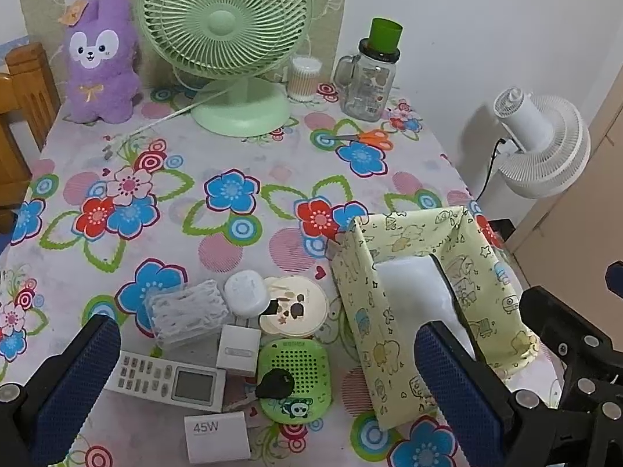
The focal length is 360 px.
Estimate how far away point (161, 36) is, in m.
0.404
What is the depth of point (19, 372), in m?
0.300
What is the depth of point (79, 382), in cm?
8.3
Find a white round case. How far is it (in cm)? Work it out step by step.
Position in the image: (245, 292)
Opposite edges: (237, 272), (255, 317)
Size in the image = √((255 - 237)² + (317 - 272)²) = 48 px
Physical size ≈ 5.3 cm
Depth = focal length × physical size / size in the image = 360 × 5.3 / 48 = 39.8 cm
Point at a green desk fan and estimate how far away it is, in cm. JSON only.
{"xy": [223, 25], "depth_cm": 37.5}
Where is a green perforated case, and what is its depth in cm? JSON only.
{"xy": [294, 373], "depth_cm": 33.3}
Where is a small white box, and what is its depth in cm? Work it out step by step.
Position in the image: (240, 347)
Opposite edges: (218, 347), (257, 353)
Size in the image = √((257 - 218)² + (353 - 347)²) = 39 px
Physical size ≈ 3.9 cm
Depth = focal length × physical size / size in the image = 360 × 3.9 / 39 = 36.0 cm
